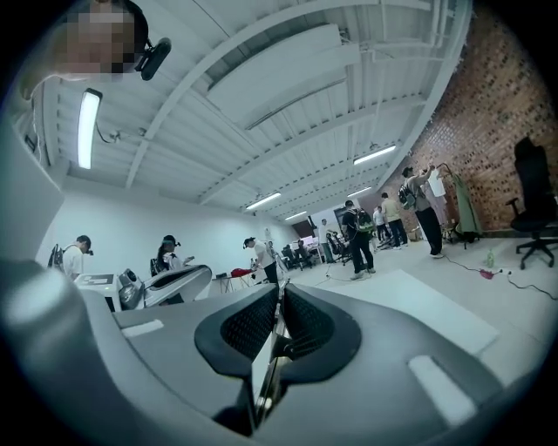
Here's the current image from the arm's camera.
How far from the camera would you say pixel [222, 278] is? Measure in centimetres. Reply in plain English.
Measured from the camera, pixel [222, 278] is 293.6 cm away.
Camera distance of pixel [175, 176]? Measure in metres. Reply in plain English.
From where the picture was taken, pixel [175, 176] is about 2.181 m away.
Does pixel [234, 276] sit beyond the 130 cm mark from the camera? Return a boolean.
true
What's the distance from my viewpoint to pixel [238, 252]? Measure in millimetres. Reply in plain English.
The camera is separated from pixel [238, 252] by 3783 mm.
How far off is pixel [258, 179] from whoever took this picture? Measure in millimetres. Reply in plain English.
The depth of pixel [258, 179] is 3272 mm.
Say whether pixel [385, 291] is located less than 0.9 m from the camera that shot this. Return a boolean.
true
